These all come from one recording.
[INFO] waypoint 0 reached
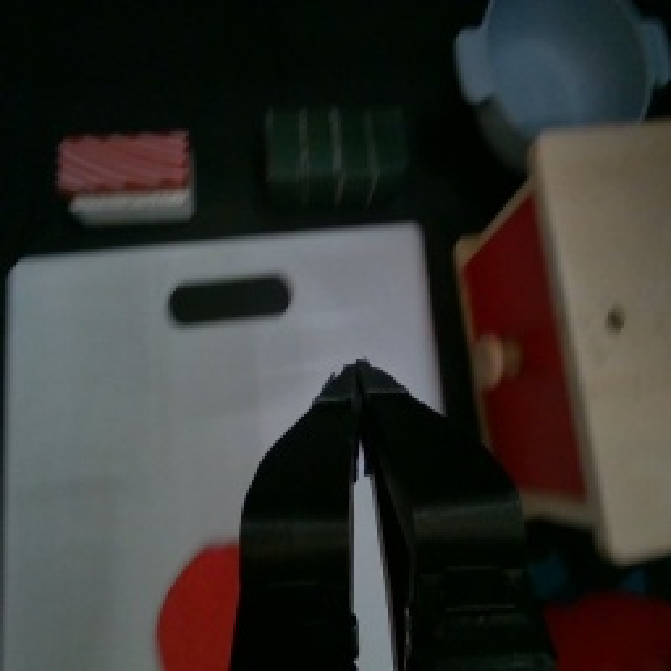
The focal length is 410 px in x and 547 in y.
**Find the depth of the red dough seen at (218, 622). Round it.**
around 24 cm

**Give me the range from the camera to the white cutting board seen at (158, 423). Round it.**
around 25 cm

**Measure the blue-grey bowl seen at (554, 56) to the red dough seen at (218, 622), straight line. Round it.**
around 42 cm

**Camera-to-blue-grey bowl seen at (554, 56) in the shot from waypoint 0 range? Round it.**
around 35 cm

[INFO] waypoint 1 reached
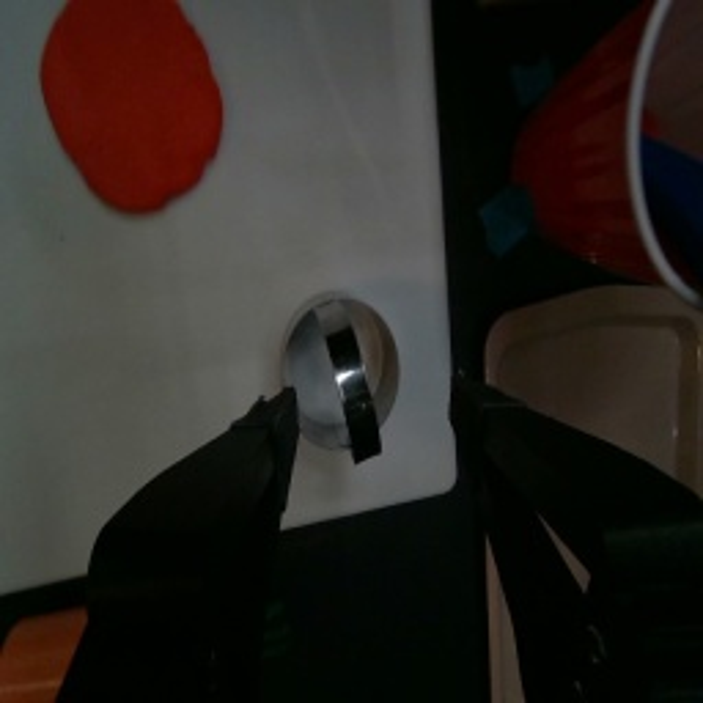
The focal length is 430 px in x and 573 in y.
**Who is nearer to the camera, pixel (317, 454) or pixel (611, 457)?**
pixel (611, 457)

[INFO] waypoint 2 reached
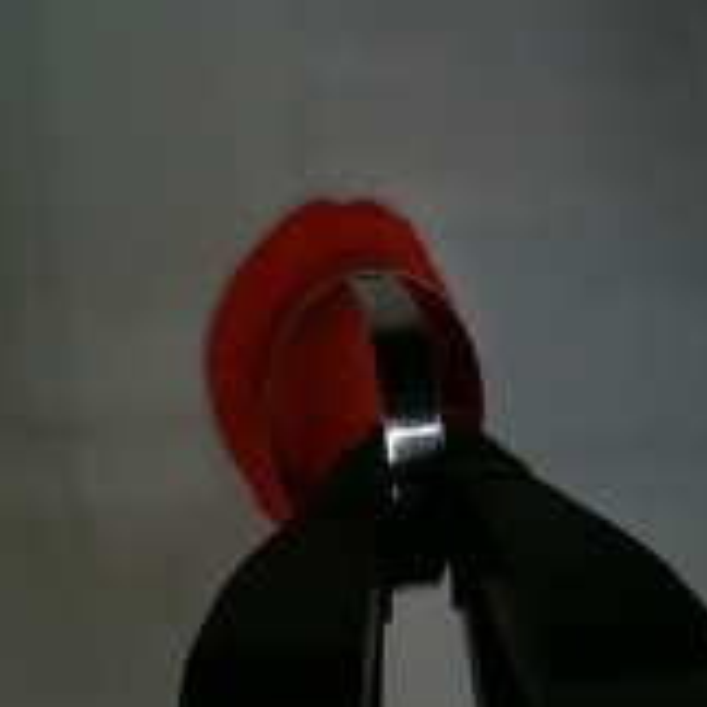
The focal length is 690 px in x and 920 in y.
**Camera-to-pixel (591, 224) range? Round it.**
around 21 cm

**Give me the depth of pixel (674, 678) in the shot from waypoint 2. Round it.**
around 7 cm

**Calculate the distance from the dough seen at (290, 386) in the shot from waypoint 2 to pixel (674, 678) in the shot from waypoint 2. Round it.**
around 13 cm

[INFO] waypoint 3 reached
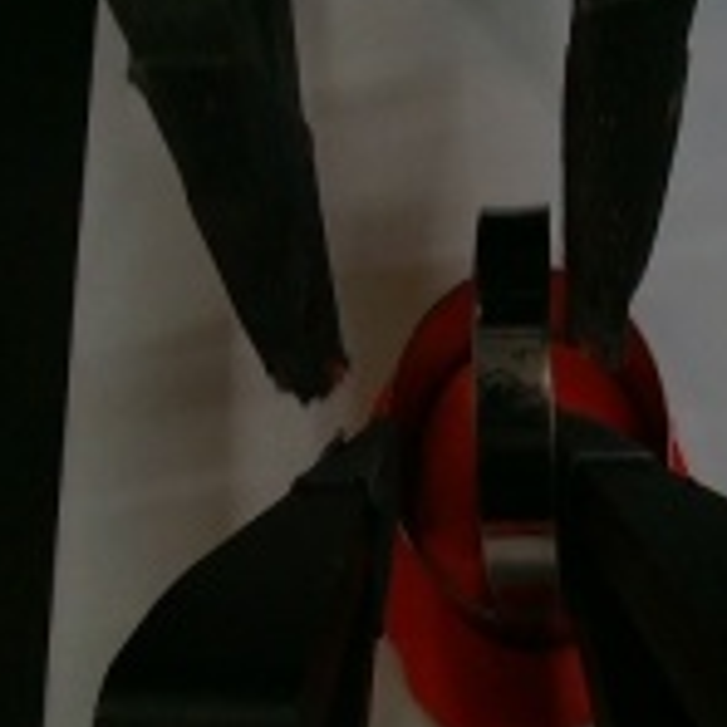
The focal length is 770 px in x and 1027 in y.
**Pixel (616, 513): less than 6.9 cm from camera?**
no

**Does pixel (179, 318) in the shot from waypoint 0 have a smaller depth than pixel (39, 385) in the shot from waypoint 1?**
no

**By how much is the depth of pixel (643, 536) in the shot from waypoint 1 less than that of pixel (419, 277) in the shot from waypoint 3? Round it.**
11 cm

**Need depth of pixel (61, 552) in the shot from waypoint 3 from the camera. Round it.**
around 18 cm

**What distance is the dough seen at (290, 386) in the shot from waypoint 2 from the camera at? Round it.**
around 19 cm

